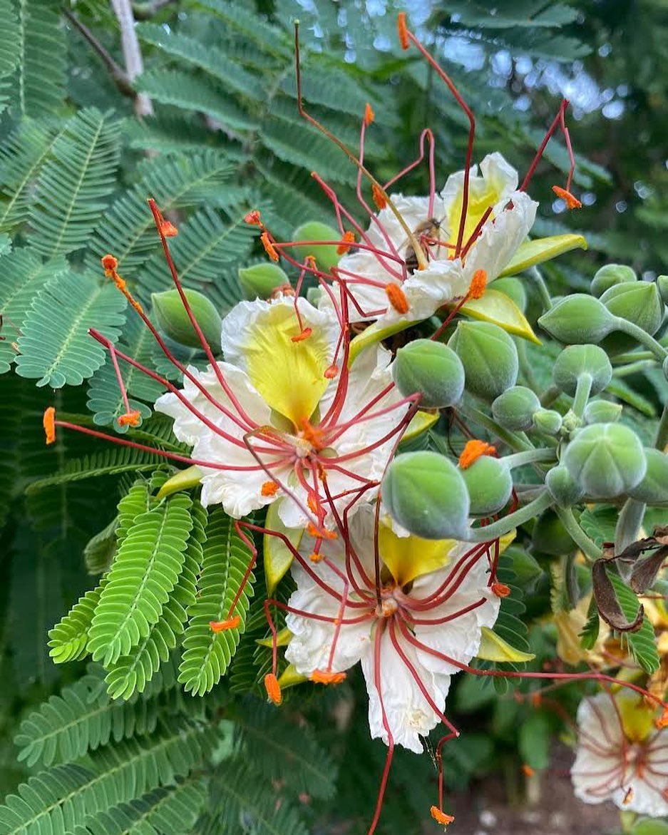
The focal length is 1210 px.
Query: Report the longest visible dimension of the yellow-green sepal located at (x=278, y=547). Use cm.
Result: 2.6 centimeters
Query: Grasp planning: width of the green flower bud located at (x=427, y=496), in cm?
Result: 2.0 centimeters
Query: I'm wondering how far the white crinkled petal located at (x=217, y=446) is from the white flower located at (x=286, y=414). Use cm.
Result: 2.4 centimeters
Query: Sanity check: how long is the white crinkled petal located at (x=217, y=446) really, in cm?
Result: 4.4 centimeters
